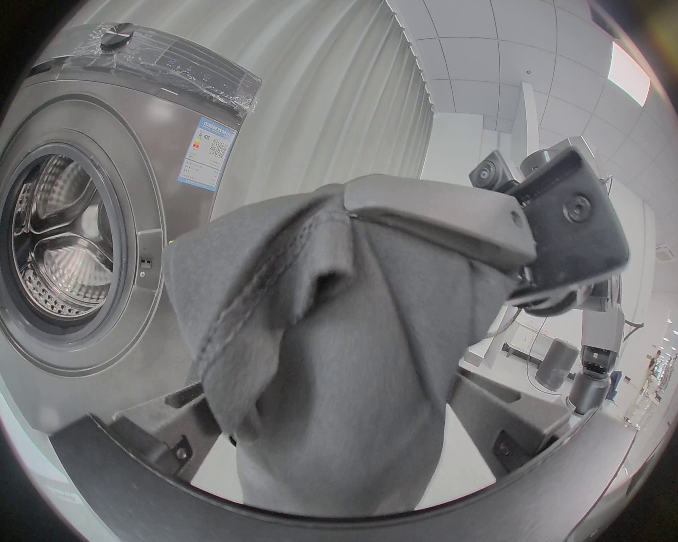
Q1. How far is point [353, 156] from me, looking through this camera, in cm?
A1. About 108.8 centimeters.

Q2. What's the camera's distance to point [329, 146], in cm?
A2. About 92.0 centimeters.

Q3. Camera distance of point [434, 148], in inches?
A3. About 79.0 inches.

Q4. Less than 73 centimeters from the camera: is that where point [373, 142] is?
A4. No.

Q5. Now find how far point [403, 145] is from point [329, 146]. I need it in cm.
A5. About 104.2 centimeters.

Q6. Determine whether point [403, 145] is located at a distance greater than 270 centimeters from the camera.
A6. No.

